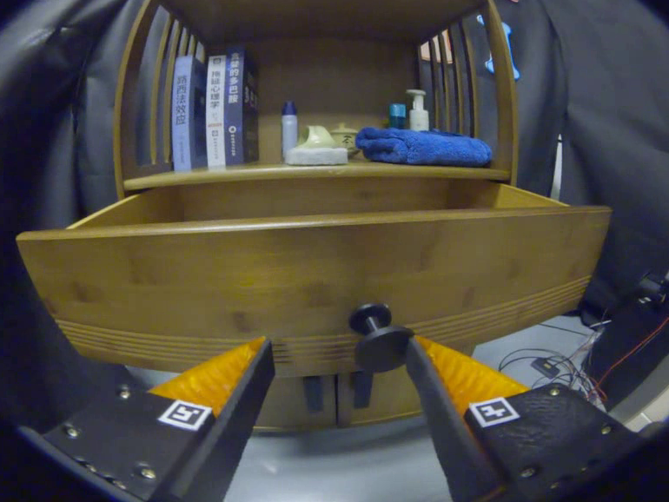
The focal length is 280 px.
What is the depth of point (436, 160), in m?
0.371
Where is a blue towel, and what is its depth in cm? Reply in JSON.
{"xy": [389, 144], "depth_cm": 38.2}
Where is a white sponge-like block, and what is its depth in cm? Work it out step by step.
Position in the image: (300, 155)
Edge pixels: (286, 156), (347, 156)
Apparent size = 347 - 286 = 61 px
True size ≈ 7.8 cm
Depth = focal length · true size / apparent size = 280 · 7.8 / 61 = 35.8 cm
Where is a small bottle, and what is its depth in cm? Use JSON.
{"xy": [288, 121], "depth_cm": 52.6}
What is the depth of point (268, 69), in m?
0.564
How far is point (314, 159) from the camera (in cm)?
34.0
